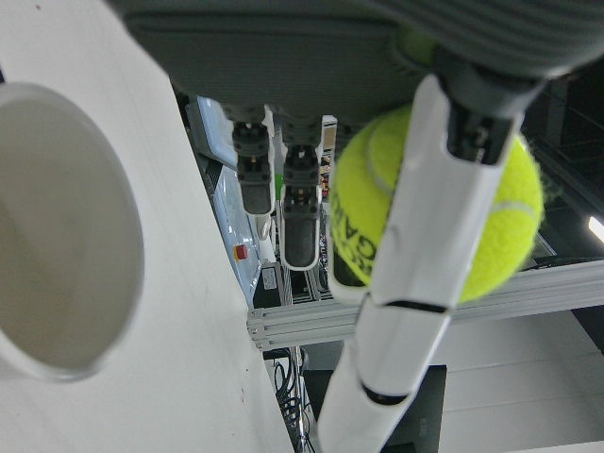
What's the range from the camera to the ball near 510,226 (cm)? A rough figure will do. About 9 cm.
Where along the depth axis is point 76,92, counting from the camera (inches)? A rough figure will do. It's about 12 in away.
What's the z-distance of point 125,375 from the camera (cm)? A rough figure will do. Its depth is about 32 cm.
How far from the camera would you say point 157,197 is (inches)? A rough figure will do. Estimated at 17 in.
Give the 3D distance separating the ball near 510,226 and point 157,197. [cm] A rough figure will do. Best guess: 38 cm.
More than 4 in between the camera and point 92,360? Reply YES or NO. YES
